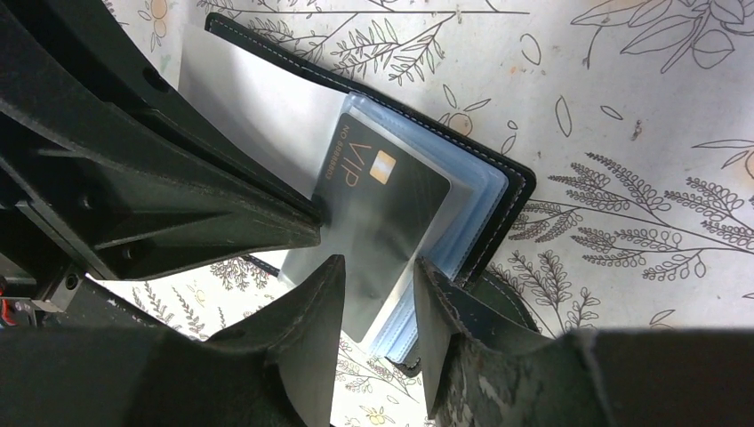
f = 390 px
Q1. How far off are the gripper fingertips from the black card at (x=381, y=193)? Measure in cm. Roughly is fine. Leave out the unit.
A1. 3

